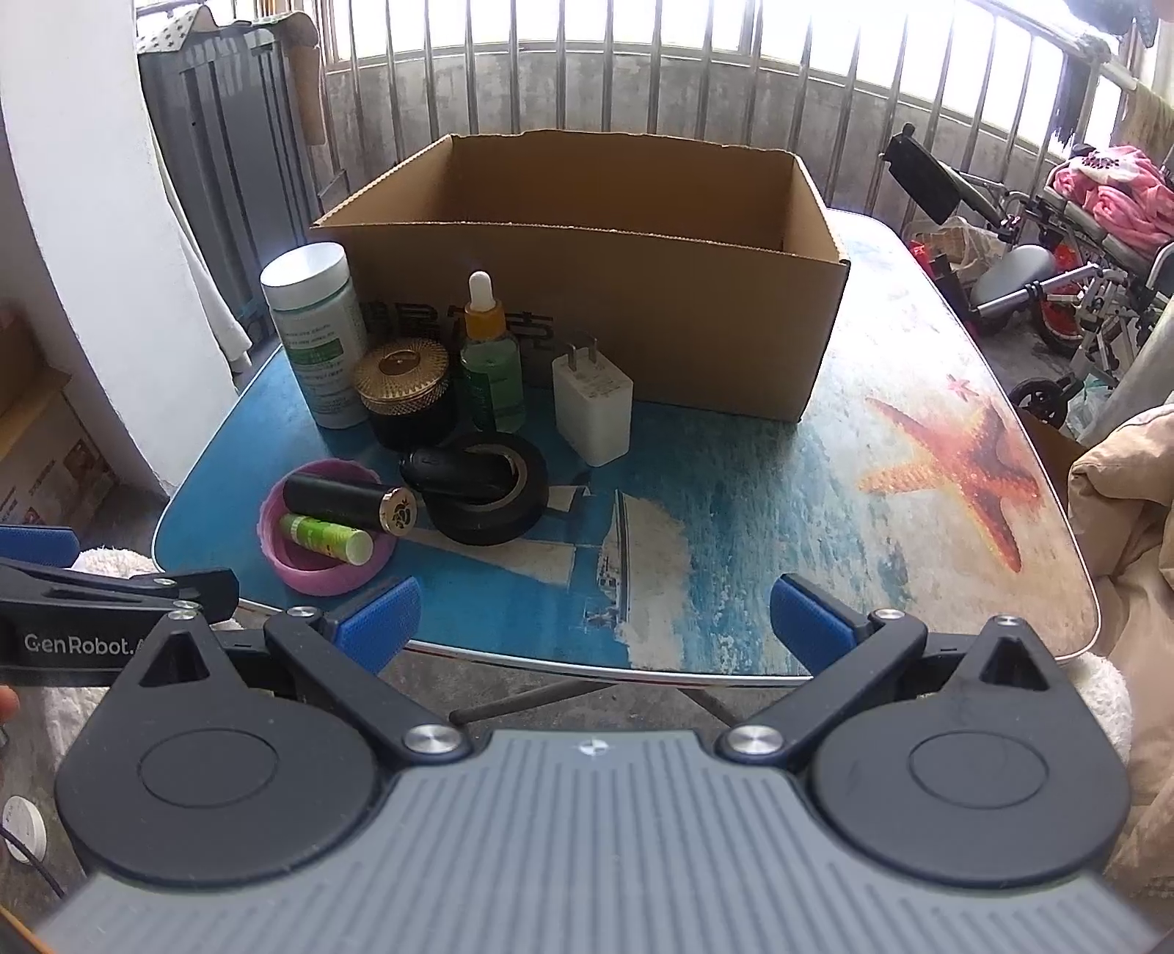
Operator: With the gripper camera fixed, should the white bottle located at (314, 331) be shifted right or left to centre it horizontally?
Robot: right
Operator: in this photo, which way does the open cardboard box located at (588, 293) have to slide to end up at the white bottle located at (314, 331): right or left?
Robot: left
Operator: relative to the white bottle located at (314, 331), is the dropper bottle located at (491, 361) left or right in the picture?
Robot: right
